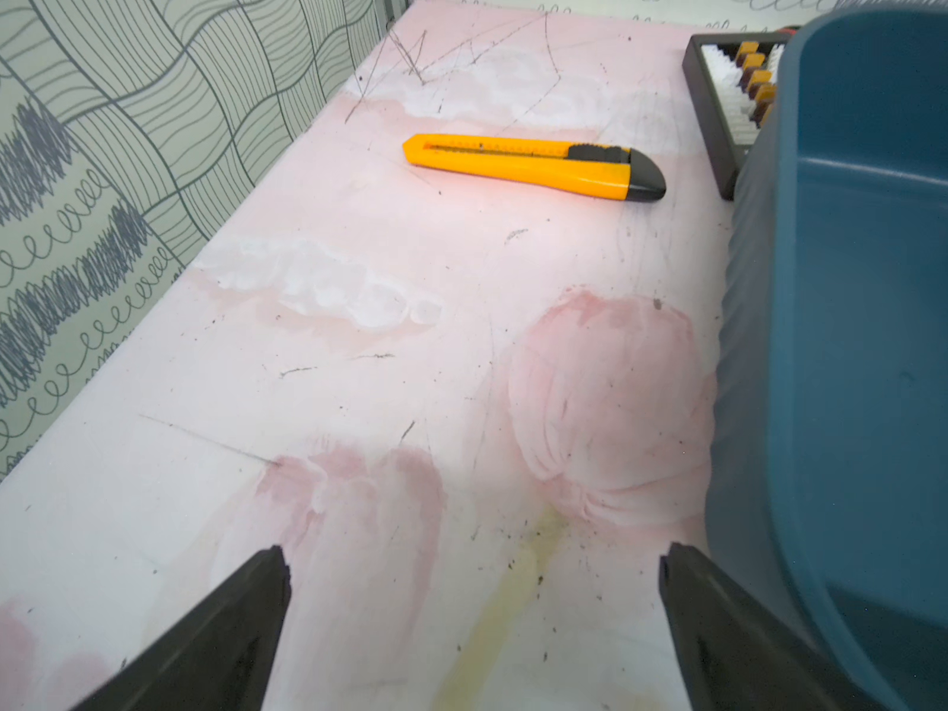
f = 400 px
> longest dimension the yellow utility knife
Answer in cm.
Around 15.5cm long.
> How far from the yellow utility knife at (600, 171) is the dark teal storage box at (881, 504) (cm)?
Straight line: 18.3cm.
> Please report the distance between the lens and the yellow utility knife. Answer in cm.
I'd say 22.6cm.
